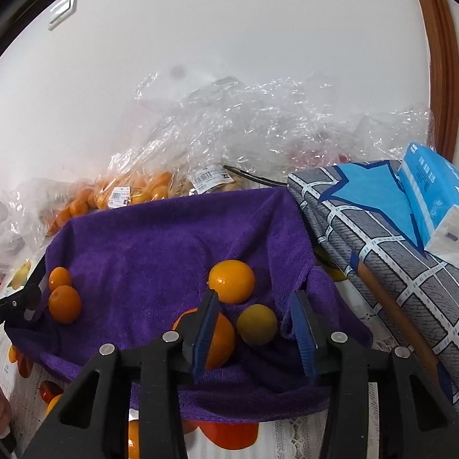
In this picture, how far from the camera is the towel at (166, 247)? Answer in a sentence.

The distance between the lens and the towel at (166, 247) is 22.2 centimetres.

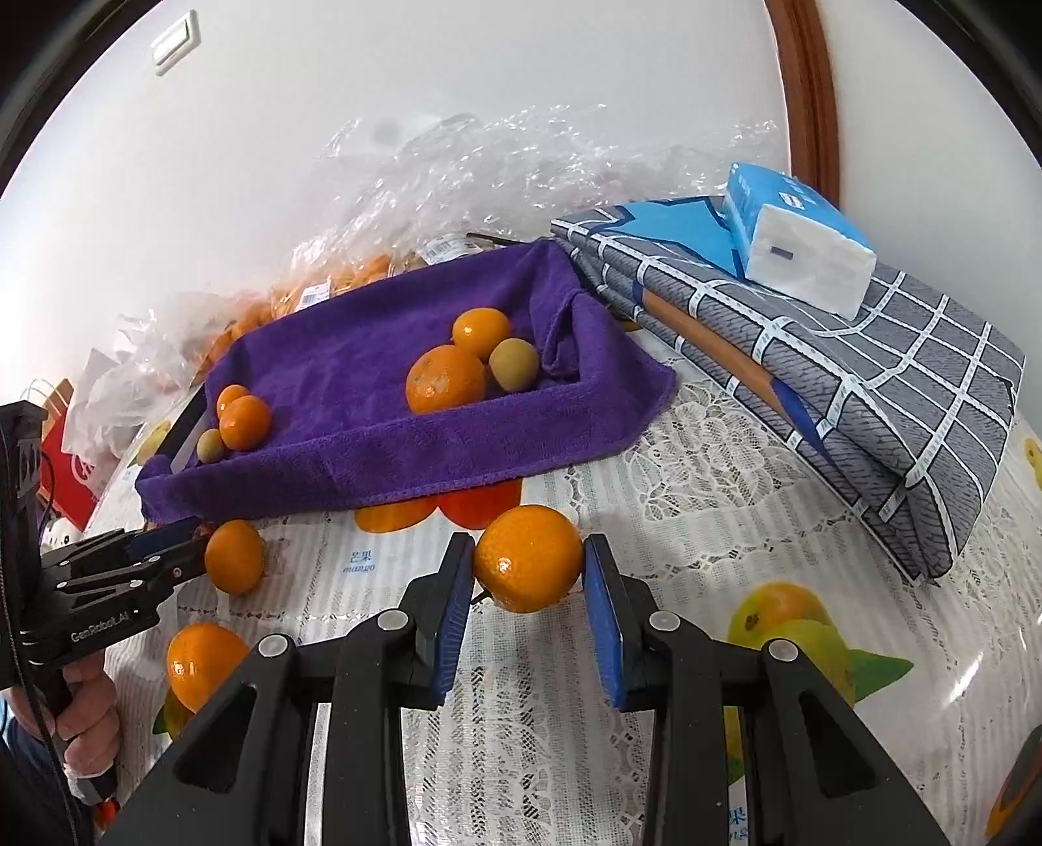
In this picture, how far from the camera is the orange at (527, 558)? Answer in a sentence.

The distance between the lens and the orange at (527, 558) is 10.5 centimetres.

